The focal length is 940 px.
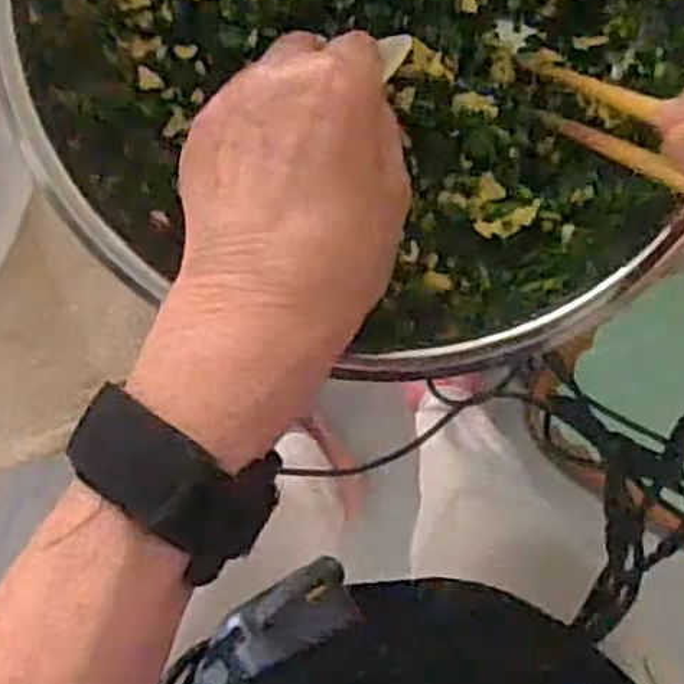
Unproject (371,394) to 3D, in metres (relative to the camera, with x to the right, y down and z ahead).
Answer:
(0.035, 0.056, 1.092)

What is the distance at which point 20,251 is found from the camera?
14.92 inches

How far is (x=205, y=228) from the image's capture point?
275 millimetres

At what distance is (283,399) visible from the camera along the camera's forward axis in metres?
0.255

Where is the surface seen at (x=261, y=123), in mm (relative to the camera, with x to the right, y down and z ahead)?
(-24, -65, 272)

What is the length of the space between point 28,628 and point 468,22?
0.250 m

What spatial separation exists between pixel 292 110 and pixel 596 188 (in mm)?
136

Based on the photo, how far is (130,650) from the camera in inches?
9.57

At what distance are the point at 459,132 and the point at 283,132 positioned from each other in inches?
3.72

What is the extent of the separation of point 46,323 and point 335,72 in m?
0.179

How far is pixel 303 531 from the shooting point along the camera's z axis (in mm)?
797

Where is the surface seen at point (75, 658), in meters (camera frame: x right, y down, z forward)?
(-0.061, 0.072, 0.236)

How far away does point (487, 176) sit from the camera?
1.124 ft

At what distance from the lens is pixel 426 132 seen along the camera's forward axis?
340 mm

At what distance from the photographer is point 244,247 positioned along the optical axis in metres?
0.264

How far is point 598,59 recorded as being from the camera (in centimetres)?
35.7

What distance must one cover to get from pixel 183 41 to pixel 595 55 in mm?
163

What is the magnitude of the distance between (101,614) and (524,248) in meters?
0.189
